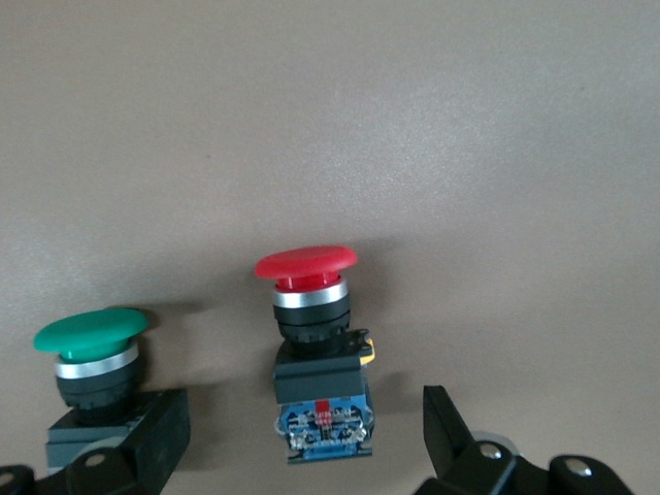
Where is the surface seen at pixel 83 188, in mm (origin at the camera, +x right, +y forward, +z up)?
(-108, 172, 26)

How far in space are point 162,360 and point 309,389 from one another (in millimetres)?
73

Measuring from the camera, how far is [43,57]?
16.8 centimetres

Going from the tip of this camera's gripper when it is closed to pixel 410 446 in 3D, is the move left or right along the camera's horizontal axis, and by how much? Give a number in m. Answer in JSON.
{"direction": "right", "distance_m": 0.046}

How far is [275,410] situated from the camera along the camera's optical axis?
0.586 ft

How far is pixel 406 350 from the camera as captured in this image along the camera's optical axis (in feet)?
0.58

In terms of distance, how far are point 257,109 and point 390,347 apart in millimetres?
117

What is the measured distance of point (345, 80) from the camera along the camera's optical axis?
167 mm

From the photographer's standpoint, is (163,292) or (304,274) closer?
(304,274)

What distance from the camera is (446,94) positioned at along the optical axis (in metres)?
0.17

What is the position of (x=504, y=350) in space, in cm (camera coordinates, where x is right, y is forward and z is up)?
(7.6, 17.4, -4.4)

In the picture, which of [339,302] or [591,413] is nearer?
[339,302]

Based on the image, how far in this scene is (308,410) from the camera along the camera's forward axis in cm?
15.2

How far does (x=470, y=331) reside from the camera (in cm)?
17.4

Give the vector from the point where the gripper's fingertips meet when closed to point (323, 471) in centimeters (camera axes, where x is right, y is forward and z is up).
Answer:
(0.7, 1.6, -4.1)

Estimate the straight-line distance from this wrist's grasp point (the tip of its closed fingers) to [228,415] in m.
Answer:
0.04

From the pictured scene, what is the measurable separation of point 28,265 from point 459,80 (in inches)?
8.00

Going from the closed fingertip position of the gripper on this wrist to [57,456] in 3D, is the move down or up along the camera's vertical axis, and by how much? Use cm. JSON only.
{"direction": "down", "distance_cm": 2.0}

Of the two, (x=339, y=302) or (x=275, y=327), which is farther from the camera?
(x=275, y=327)

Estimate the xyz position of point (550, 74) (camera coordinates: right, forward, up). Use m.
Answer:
(0.091, 0.165, 0.073)

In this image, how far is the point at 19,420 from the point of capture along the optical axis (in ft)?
0.59

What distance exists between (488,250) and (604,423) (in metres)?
0.09

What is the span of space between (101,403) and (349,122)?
151 millimetres

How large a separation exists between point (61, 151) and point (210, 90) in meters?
0.07

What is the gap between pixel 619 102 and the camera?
166 millimetres
